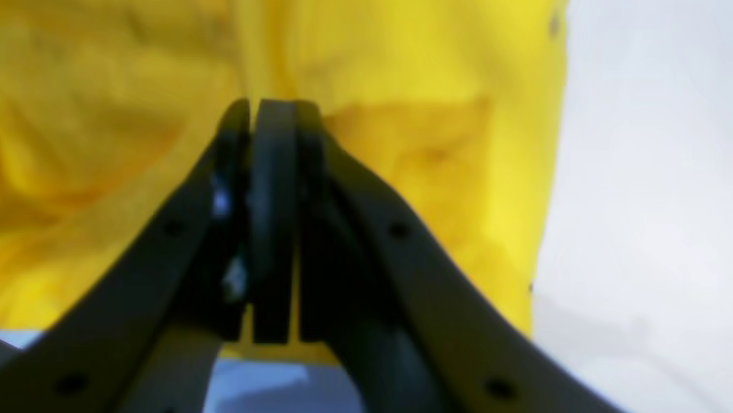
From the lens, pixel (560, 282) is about 20cm away.
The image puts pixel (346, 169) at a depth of 10cm.
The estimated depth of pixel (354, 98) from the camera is 19cm.
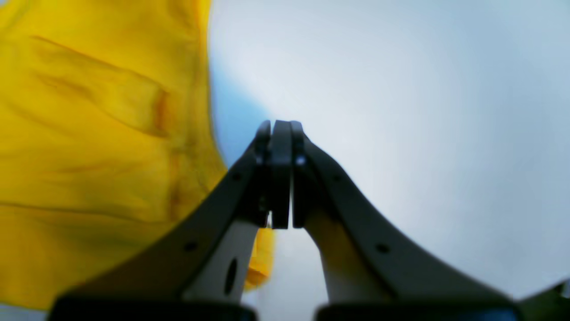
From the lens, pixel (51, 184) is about 17cm away.
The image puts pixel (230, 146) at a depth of 19cm.
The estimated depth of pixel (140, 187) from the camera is 18cm.
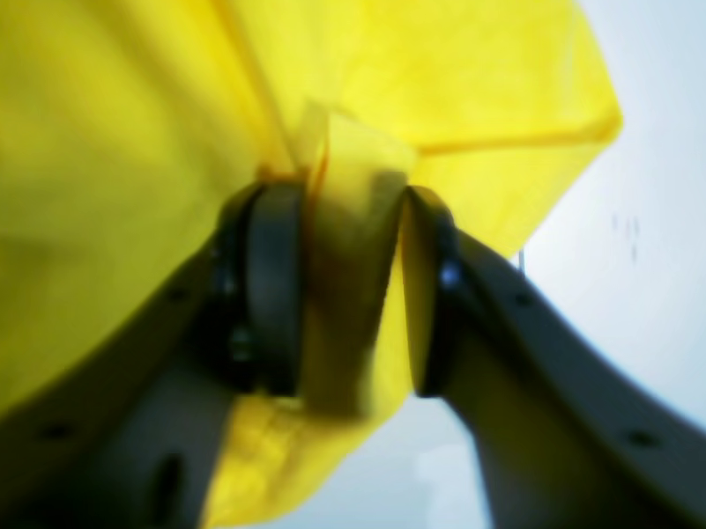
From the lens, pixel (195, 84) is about 11cm away.
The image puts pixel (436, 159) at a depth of 12cm.
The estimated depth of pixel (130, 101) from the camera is 11cm.
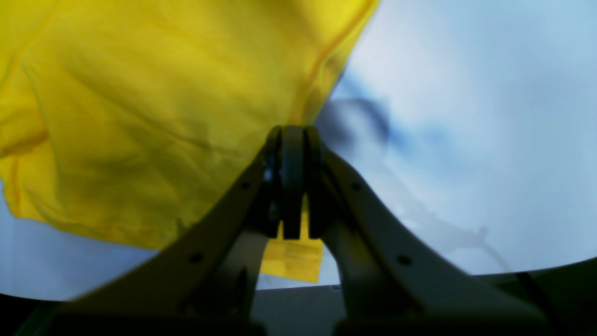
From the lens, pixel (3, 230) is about 17cm away.
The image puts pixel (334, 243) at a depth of 9cm.
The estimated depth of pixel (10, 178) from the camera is 16cm.
